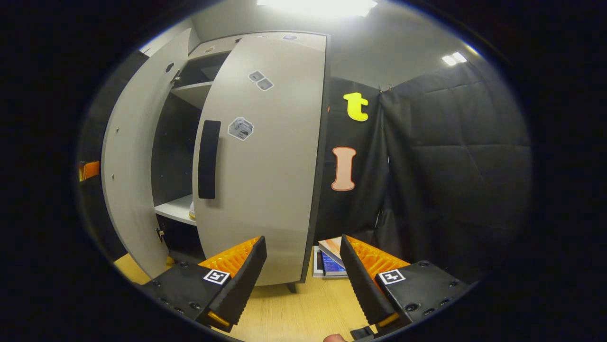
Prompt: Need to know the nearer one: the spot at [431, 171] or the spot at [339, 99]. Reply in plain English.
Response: Of the spot at [431, 171] and the spot at [339, 99], the camera is closer to the spot at [431, 171].

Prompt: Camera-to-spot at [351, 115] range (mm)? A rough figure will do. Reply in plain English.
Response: The depth of the spot at [351, 115] is 984 mm.

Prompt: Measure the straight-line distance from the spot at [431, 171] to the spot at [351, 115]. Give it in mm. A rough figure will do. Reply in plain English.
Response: A string stretched from the spot at [431, 171] to the spot at [351, 115] would measure 701 mm.

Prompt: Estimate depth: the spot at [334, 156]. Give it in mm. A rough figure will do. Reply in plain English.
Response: The estimated depth of the spot at [334, 156] from the camera is 989 mm.

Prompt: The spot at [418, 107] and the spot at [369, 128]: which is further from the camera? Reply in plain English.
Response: Of the spot at [418, 107] and the spot at [369, 128], the one with the larger depth is the spot at [369, 128].

